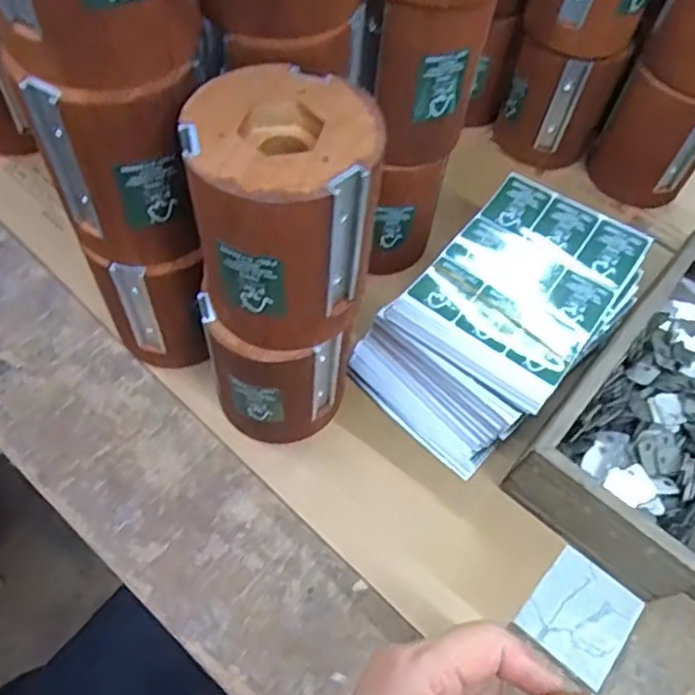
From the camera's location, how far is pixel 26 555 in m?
0.970

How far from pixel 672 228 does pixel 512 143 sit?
145 mm

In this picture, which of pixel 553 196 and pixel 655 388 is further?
pixel 553 196

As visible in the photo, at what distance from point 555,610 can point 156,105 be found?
0.323m

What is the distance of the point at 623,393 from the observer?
0.374 meters

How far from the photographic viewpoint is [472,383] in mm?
369

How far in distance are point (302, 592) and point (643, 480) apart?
0.658 feet

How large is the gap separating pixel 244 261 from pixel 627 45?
366 millimetres

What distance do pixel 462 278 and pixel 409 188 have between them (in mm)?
70

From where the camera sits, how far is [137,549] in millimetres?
359

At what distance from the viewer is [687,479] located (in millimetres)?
356

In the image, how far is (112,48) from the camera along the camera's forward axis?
0.238 meters

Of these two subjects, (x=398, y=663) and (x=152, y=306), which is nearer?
(x=398, y=663)

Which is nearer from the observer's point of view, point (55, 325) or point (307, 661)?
point (307, 661)

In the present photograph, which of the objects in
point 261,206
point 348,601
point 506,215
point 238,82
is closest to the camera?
point 261,206

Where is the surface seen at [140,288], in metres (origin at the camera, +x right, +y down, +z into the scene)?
(-0.114, -0.033, 0.348)

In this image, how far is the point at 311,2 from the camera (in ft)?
0.870

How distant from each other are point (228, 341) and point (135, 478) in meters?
0.130

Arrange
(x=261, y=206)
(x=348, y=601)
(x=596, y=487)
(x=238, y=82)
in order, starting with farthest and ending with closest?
(x=348, y=601)
(x=596, y=487)
(x=238, y=82)
(x=261, y=206)

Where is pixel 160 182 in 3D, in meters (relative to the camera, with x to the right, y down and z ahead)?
(-0.085, -0.075, 0.288)

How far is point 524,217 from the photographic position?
16.63 inches

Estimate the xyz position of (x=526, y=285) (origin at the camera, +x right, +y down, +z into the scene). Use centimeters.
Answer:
(11.2, -3.8, 39.5)

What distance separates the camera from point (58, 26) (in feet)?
0.746
